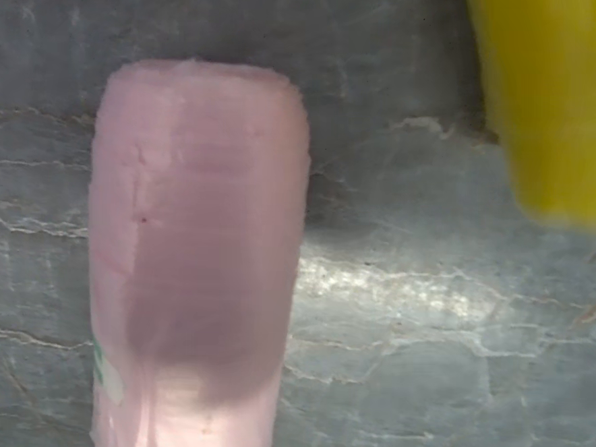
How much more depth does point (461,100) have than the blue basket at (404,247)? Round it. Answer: Not in frame.
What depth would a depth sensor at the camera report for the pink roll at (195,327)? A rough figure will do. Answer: 91 mm.
